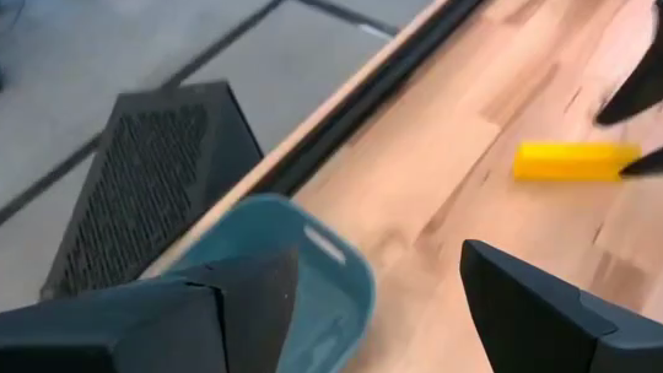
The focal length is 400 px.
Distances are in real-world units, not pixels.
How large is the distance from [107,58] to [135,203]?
161.9 cm

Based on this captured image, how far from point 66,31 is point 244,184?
2447 millimetres

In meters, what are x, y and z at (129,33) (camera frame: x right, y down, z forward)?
(-1.030, -0.780, 2.051)

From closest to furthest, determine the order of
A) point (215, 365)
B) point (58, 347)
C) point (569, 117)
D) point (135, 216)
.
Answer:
point (58, 347) < point (215, 365) < point (569, 117) < point (135, 216)

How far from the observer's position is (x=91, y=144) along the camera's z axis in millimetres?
1660

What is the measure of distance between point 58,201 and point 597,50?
1747mm

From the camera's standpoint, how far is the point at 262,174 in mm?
308

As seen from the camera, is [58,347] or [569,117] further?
[569,117]

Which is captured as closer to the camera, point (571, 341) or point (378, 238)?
point (571, 341)

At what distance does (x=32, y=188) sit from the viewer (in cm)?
158.4

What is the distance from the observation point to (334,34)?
1.768 metres

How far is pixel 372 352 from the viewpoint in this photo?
23.9 centimetres

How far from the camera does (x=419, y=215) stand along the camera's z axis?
0.283 meters

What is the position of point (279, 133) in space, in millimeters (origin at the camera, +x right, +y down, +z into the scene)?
(-195, -200, 1507)

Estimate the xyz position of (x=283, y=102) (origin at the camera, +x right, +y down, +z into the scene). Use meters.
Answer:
(-0.191, -0.334, 1.590)

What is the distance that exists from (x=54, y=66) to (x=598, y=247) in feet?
7.976

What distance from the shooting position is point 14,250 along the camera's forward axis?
1.433 meters

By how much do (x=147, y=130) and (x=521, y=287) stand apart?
0.831m

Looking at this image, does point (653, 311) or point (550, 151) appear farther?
point (550, 151)

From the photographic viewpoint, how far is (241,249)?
0.838ft

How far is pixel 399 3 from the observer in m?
1.817

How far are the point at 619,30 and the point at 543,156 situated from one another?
0.186m

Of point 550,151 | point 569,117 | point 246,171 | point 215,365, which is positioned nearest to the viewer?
point 215,365
